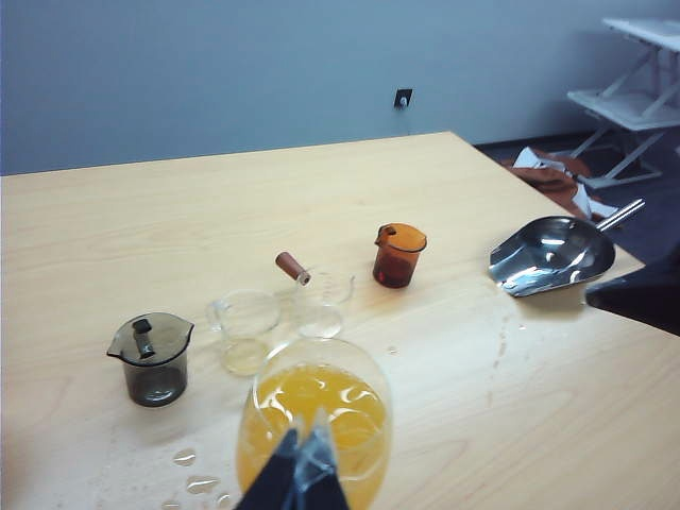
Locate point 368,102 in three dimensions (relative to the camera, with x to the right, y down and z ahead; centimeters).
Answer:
(8.8, -71.5, 224.5)

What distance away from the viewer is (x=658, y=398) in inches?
20.69

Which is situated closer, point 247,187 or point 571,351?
point 571,351

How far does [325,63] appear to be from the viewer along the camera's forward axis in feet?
6.549

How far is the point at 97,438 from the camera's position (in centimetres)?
39.0

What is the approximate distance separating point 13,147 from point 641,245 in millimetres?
2743

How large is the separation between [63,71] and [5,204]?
1.146m

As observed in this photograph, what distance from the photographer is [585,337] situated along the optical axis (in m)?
0.584

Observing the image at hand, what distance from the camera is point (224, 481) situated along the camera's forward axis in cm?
37.9

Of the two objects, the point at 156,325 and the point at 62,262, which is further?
the point at 62,262

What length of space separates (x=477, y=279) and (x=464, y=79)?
2118 millimetres

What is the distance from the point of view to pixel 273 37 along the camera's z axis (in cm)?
181.0

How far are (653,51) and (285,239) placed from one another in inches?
124.37

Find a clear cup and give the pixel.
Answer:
(247,328)

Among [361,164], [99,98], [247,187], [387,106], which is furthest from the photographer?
[387,106]

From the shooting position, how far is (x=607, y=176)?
2.991 metres

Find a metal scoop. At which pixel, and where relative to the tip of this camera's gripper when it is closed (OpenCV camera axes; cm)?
(553, 254), offset (29.8, -4.1, 59.0)

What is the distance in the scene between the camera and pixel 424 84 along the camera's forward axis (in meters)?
2.365

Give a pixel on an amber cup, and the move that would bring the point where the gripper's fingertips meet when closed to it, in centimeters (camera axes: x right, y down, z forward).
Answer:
(398, 256), offset (6.8, -3.8, 46.7)

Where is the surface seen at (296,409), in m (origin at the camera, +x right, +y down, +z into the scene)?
(-0.026, 0.076, 0.238)
